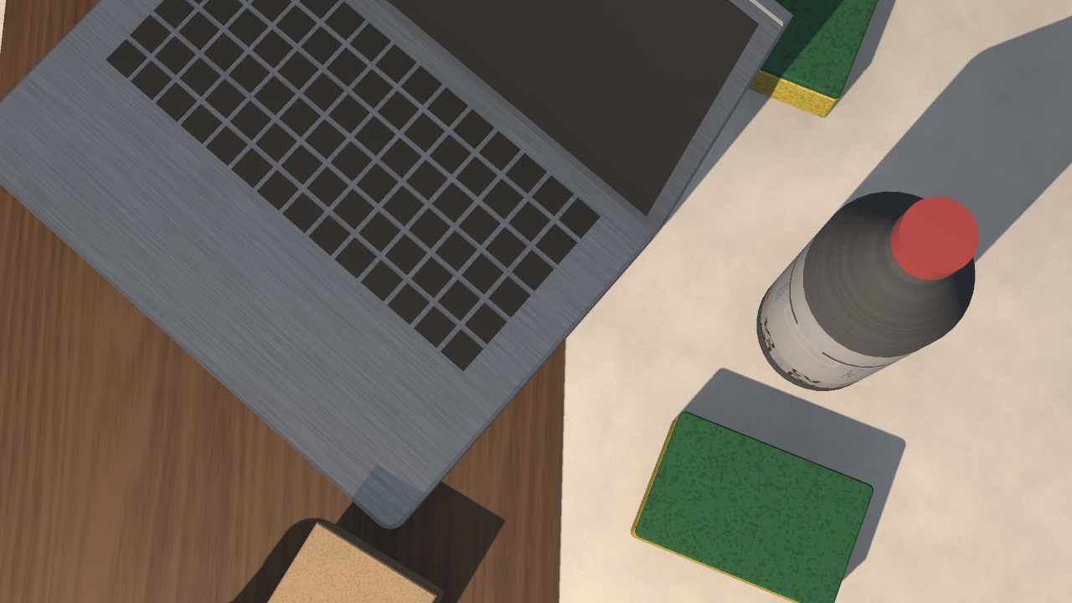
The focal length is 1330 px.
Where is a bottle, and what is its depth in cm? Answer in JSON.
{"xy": [869, 290], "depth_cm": 53.9}
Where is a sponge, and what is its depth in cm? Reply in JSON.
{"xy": [752, 511], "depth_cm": 65.8}
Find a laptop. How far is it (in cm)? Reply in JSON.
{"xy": [375, 193], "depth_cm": 71.5}
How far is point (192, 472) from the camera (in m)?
0.701
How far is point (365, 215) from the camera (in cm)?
71.3
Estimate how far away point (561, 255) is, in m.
0.708
